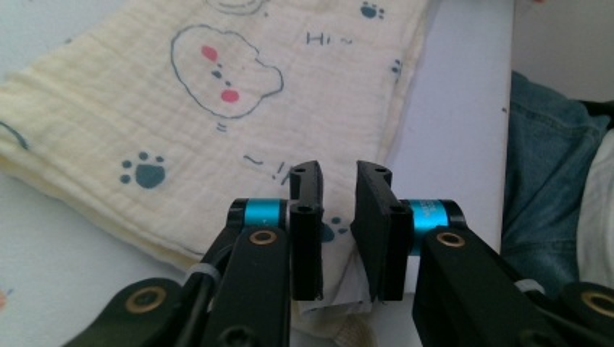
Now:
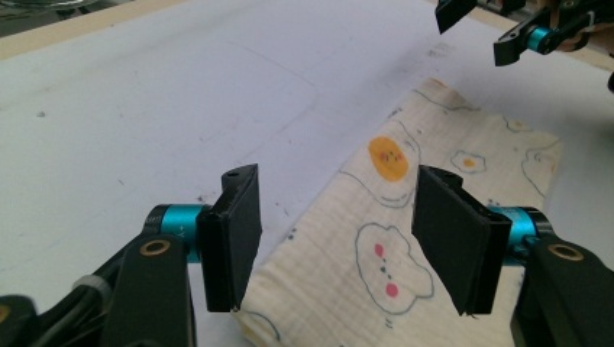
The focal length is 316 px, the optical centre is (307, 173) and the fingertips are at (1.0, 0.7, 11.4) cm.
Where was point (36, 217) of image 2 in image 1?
out of view
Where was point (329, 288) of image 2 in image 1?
[126, 92]
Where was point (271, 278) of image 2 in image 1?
[21, 81]
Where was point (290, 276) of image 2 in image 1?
[58, 80]
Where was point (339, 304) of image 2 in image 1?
[142, 108]
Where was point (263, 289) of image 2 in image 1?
[5, 93]
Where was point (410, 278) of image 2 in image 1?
[256, 81]
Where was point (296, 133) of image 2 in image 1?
out of view
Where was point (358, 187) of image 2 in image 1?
out of view
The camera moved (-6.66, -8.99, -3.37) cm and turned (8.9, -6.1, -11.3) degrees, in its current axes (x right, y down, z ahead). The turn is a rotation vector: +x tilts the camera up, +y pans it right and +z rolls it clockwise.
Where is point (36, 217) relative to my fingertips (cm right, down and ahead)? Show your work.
Same point in image 1: out of view, so can't triangulate
Estimated depth ≈ 19.3 cm
Right of the camera = (x − centre x) × depth / focal length = (36 − 307) × 19.3 / 316 = -16.6 cm
Down from the camera = (y − centre y) × depth / focal length = (217 − 173) × 19.3 / 316 = 2.7 cm
From the fingertips = (right, down, depth) − fingertips = (-16.6, 2.7, 19.3) − (1.0, 0.7, 11.4) = (-17.6, 2.0, 7.9) cm
Between the fingers? no
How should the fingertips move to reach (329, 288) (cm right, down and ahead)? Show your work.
Same point in image 1: (126, 92)
Lens distortion: small
Corrected for the turn = (126, 92) rotated by (-8.9, 6.1, 11.3) degrees = (186, 117)
Shift in y = 117 − 288 = -171 px
Pixels from centre = 117 − 173 = -56 px
Depth = (focal length × move down − pixels from centre × move ahead) / shift = (316 × (-8.99) − (-56) × (-3.37)) / (-171) = (-2840.84 − 188.72) / (-171) = -3029.56 / (-171) = 17.7 cm
Right of the camera = (x − centre x) × depth / focal length = (329 − 307) × 17.7 / 316 = 1.2 cm
Down from the camera = (y − centre y) × depth / focal length = (288 − 173) × 17.7 / 316 = 6.4 cm
From the fingertips = (right, down, depth) − fingertips = (1.2, 6.4, 17.7) − (1.0, 0.7, 11.4) = (0.2, 5.7, 6.3) cm
Between the fingers? no
